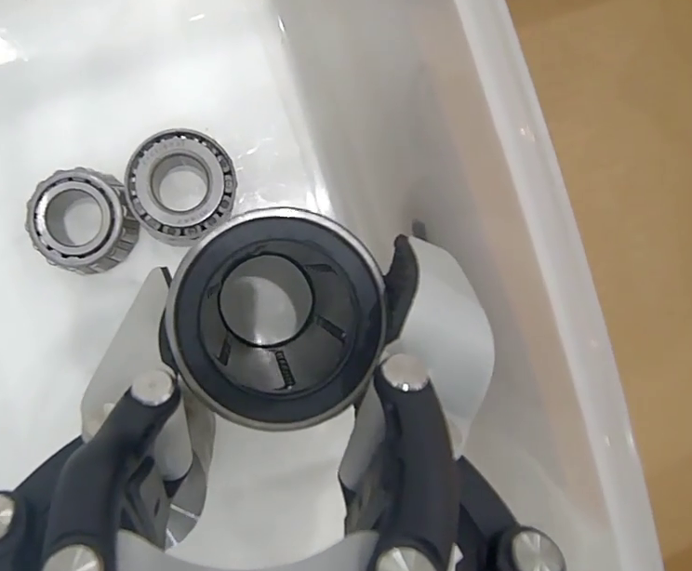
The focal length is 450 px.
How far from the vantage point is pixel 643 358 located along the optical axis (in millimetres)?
197

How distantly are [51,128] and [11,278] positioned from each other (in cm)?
5.9

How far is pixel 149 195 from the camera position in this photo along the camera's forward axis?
0.478 ft

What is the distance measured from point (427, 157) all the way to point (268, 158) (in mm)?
71

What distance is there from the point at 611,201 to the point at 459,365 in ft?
0.443

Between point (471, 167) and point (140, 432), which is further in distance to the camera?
point (471, 167)

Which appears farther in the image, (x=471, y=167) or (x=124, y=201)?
(x=124, y=201)

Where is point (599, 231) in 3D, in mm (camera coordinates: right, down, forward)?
(99, -22, 192)

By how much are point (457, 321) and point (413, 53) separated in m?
0.063

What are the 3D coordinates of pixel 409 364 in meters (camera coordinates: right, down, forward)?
(0.012, 0.016, 0.092)

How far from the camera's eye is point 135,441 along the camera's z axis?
0.074 m

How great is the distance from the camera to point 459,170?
0.105m

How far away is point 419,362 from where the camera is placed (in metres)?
0.092

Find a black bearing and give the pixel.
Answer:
(278, 325)

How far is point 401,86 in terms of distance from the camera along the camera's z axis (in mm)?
118

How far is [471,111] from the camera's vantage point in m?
0.094

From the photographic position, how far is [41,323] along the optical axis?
15.1 cm
